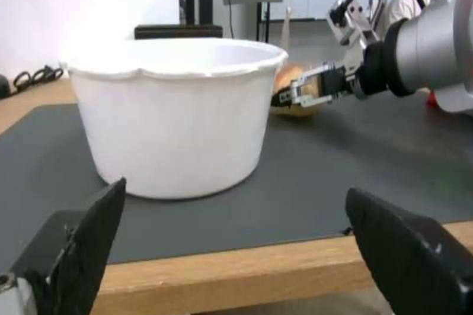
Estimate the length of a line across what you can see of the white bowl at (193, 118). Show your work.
Actual size ≈ 17.5 cm
Endpoints: (82, 120), (267, 117)
Apparent size = √((267 - 82)² + (120 - 117)²) = 185 px
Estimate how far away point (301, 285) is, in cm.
22.5
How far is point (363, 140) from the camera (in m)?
0.390
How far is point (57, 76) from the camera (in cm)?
73.0
